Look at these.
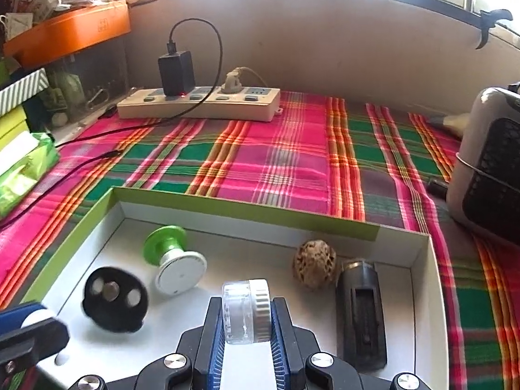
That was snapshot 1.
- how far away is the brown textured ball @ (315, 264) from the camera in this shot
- 158mm
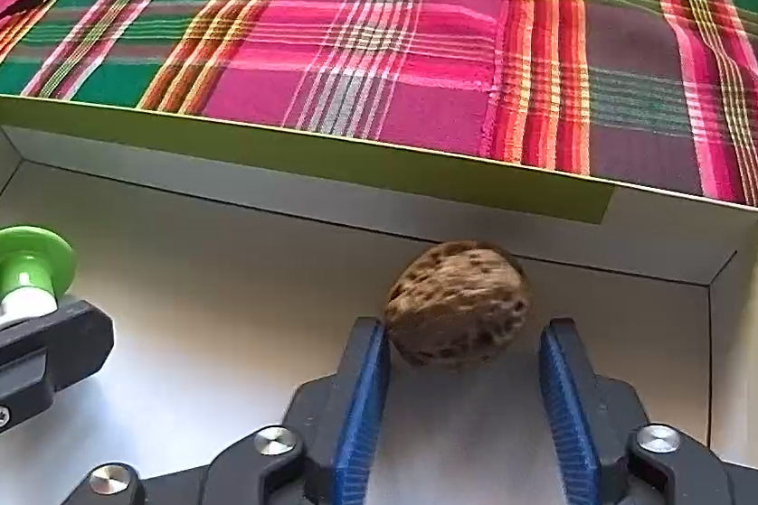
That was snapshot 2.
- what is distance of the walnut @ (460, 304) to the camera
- 107mm
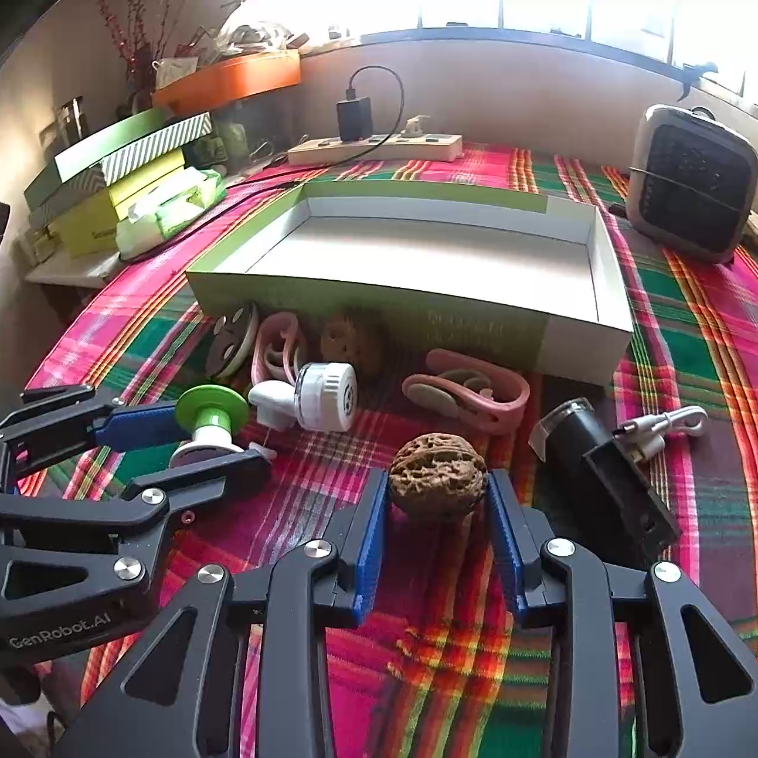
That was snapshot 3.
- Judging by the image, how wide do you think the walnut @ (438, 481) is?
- 30mm
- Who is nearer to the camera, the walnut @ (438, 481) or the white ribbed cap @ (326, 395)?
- the walnut
